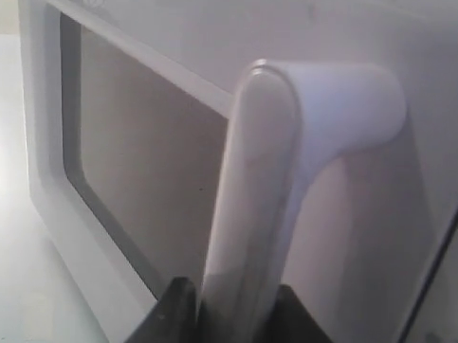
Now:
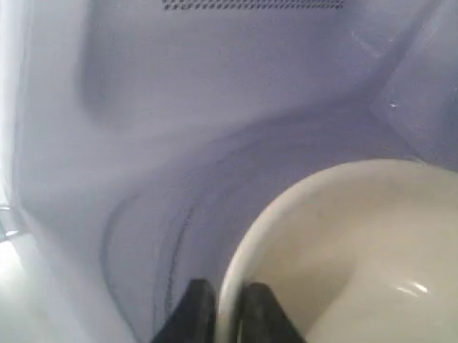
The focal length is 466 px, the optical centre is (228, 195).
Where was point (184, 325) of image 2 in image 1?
on the gripper
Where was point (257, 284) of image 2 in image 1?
on the gripper
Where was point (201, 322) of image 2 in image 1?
on the gripper
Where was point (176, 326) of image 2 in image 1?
on the gripper
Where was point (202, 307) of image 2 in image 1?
on the gripper
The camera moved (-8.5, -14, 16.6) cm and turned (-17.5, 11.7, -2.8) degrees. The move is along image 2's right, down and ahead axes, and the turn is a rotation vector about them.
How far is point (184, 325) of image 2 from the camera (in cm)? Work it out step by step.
Match in image 1: it moves with the camera, so can't triangulate
Depth by eye ≈ 9.2 cm
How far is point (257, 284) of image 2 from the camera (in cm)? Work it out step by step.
Match in image 1: it moves with the camera, so can't triangulate
Depth by eye ≈ 11.5 cm
